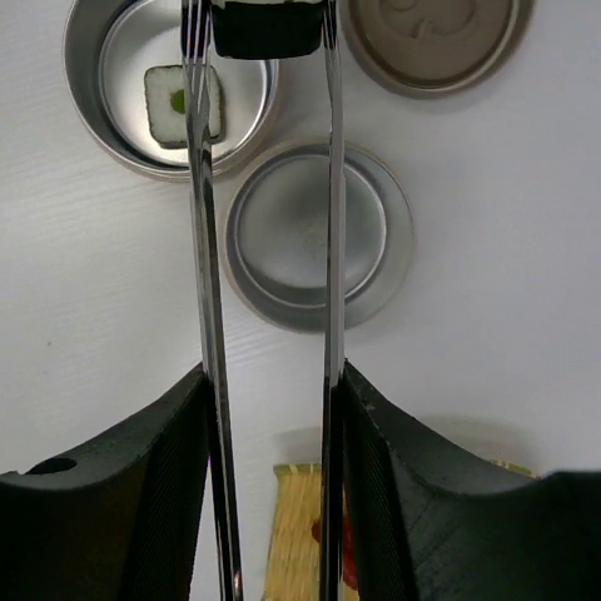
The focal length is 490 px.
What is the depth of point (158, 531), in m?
0.07
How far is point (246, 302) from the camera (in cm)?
29.2
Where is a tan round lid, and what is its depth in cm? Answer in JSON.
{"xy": [423, 46], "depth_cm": 29.9}
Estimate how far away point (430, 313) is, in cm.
34.7
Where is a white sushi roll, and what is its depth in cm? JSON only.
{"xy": [162, 80], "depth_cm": 27.0}
